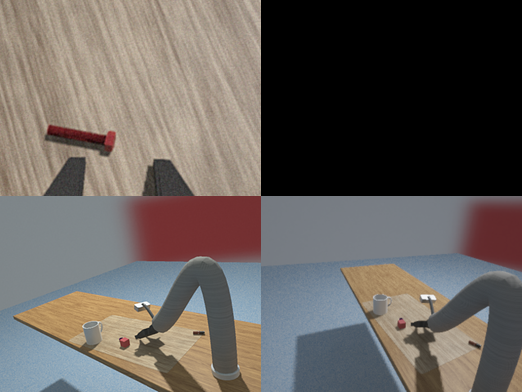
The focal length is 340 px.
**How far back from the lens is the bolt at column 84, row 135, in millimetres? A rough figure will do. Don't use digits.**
One hundred forty-two millimetres.

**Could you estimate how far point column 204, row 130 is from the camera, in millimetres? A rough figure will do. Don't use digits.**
One hundred forty-six millimetres.

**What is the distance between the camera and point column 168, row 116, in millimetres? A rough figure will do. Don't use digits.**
One hundred forty-nine millimetres.

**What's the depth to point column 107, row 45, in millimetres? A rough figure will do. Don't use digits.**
One hundred sixty millimetres.

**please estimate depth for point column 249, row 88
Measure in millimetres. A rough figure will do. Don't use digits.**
One hundred fifty millimetres.

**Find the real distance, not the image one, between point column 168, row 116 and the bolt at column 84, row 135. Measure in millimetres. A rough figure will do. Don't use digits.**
Thirty-eight millimetres.

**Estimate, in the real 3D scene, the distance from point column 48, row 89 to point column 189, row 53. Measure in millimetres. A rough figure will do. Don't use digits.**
Sixty-six millimetres.

